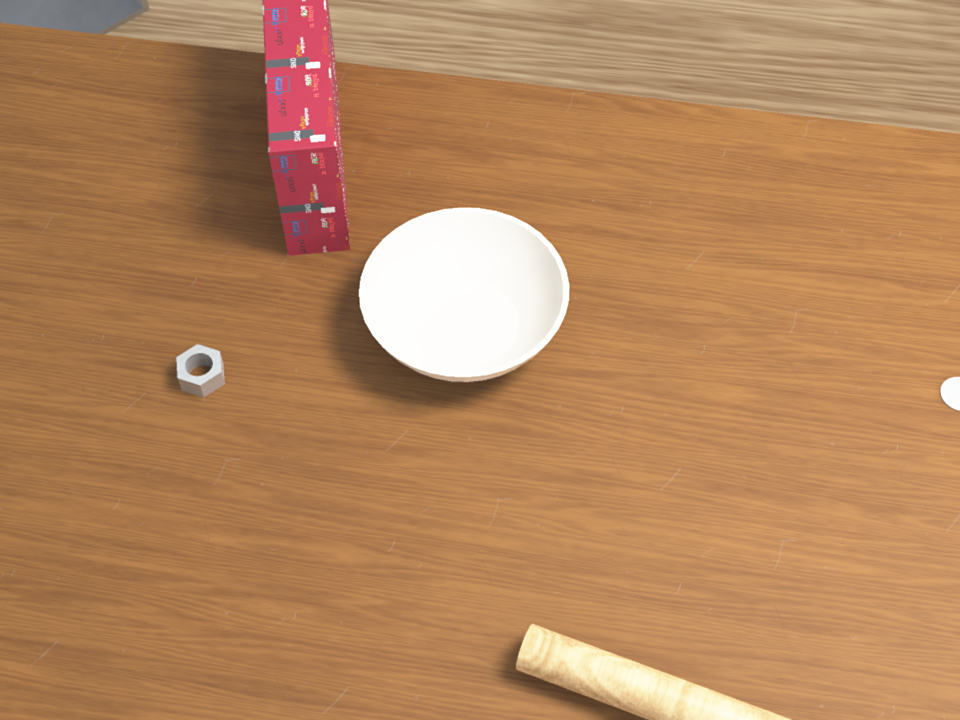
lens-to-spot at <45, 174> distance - 96.3 centimeters.
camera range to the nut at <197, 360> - 87.2 centimeters.
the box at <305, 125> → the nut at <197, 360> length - 15.4 centimeters.
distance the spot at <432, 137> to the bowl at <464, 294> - 13.6 centimeters.
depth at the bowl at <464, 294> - 90.0 centimeters.
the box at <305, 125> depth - 85.2 centimeters.
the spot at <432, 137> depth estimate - 97.8 centimeters.
